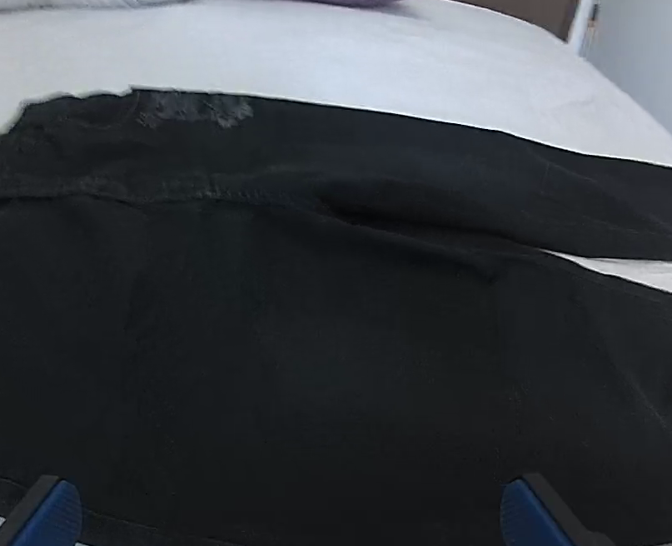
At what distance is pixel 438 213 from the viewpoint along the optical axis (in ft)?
1.098

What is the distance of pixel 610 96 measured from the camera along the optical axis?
82.8 centimetres

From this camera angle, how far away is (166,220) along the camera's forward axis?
0.289 metres

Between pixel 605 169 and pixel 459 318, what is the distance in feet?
1.097

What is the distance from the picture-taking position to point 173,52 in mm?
633

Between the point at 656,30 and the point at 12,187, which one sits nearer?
the point at 12,187

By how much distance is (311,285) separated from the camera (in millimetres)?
270

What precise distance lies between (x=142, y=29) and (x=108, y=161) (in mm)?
528

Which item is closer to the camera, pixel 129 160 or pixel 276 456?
pixel 276 456

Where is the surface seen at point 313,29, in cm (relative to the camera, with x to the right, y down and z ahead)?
(-3.0, -40.8, 79.6)

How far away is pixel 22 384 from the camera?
19.2 centimetres

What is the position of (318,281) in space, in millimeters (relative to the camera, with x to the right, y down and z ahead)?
(-9, 5, 272)

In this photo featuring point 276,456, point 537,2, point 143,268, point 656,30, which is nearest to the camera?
point 276,456

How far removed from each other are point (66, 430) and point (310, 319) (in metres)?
0.125

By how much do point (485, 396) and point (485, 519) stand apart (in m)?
0.064

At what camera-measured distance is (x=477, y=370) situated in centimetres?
24.5

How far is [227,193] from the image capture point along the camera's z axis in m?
0.313

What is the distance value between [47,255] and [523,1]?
10.460ft

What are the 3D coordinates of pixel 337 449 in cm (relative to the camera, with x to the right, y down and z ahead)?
(0.1, 7.0, 19.9)

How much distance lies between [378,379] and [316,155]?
0.217m

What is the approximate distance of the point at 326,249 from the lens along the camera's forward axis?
0.961 feet

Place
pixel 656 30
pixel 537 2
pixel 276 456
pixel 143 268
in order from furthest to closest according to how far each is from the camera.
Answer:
pixel 537 2
pixel 656 30
pixel 143 268
pixel 276 456

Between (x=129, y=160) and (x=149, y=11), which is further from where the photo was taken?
(x=149, y=11)
